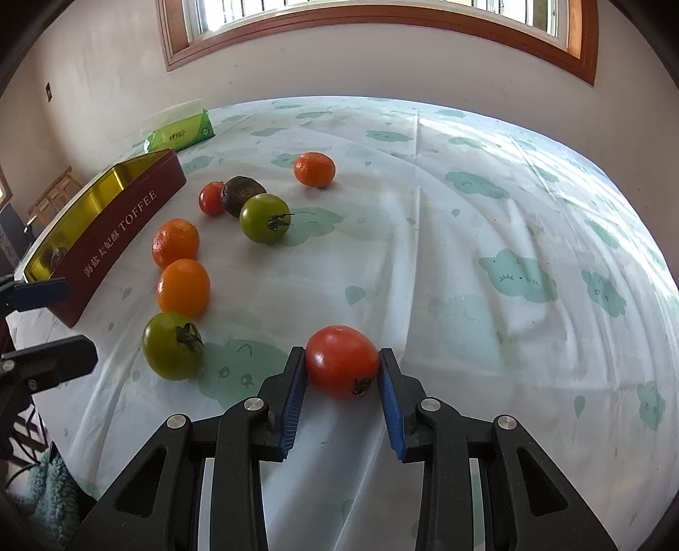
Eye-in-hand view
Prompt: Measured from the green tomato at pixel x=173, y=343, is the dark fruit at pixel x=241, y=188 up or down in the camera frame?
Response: Up

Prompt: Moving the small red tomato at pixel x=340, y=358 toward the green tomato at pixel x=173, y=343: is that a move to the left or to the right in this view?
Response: Left

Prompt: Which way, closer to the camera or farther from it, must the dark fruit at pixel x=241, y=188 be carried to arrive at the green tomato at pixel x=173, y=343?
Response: Closer

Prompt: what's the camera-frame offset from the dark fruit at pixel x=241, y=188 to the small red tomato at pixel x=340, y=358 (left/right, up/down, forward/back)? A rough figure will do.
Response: Right 8 centimeters, down 11 centimeters, back 9 centimeters

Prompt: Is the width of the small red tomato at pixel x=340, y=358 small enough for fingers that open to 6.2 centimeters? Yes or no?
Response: Yes

